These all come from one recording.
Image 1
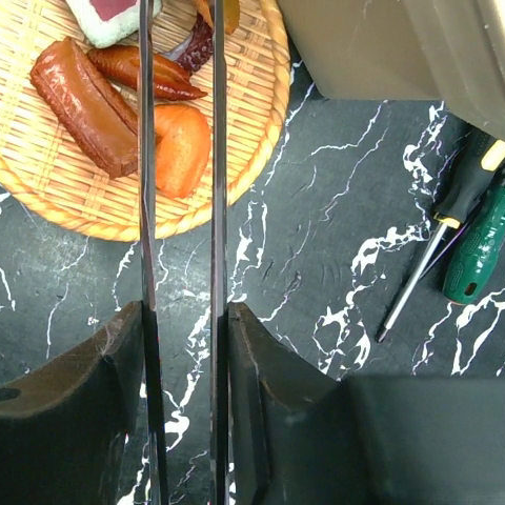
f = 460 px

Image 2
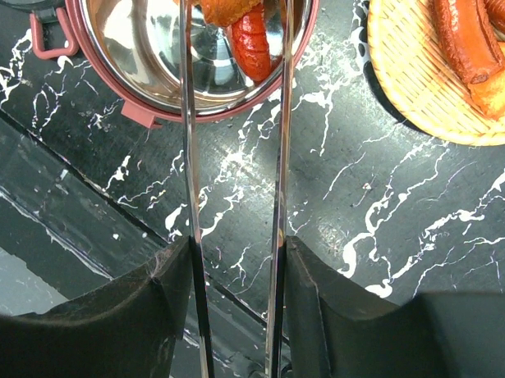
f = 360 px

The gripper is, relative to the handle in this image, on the right.
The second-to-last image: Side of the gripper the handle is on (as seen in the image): right
